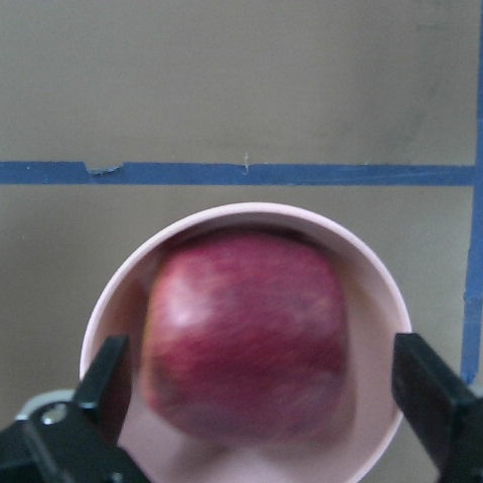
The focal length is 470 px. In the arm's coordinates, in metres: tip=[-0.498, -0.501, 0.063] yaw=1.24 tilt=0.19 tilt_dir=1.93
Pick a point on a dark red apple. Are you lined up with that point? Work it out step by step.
Dark red apple: at (243, 333)
Where the gripper would land: (260, 353)
Offset right in the image ~ -0.006 m
Offset up in the image ~ 0.008 m
Image right, in the arm's axes = (cos(yaw), sin(yaw)) = (cos(1.24), sin(1.24)) = (0.325, 0.946)
Image up, in the arm's axes = (-sin(yaw), cos(yaw)) = (-0.946, 0.325)
Move = offset right * image right + offset up * image up = -0.006 * (0.325, 0.946) + 0.008 * (-0.946, 0.325) = (-0.010, -0.003) m
Goal = tip + move = (-0.498, -0.501) + (-0.010, -0.003) = (-0.508, -0.504) m
Distance to move = sqrt((-0.010)**2 + (-0.003)**2) = 0.010 m
Lined up (within 0.02 m)? 0.010 < 0.02, so yes
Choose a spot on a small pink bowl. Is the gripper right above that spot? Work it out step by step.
Small pink bowl: at (109, 312)
Where the gripper would land: (260, 353)
Offset right in the image ~ -0.051 m
Offset up in the image ~ 0.013 m
Image right, in the arm's axes = (cos(yaw), sin(yaw)) = (cos(1.24), sin(1.24)) = (0.325, 0.946)
Image up, in the arm's axes = (-sin(yaw), cos(yaw)) = (-0.946, 0.325)
Move = offset right * image right + offset up * image up = -0.051 * (0.325, 0.946) + 0.013 * (-0.946, 0.325) = (-0.029, -0.044) m
Goal = tip + move = (-0.498, -0.501) + (-0.029, -0.044) = (-0.527, -0.545) m
Distance to move = sqrt((-0.029)**2 + (-0.044)**2) = 0.053 m
Lined up (within 0.02 m)? 0.053 >= 0.02, so no
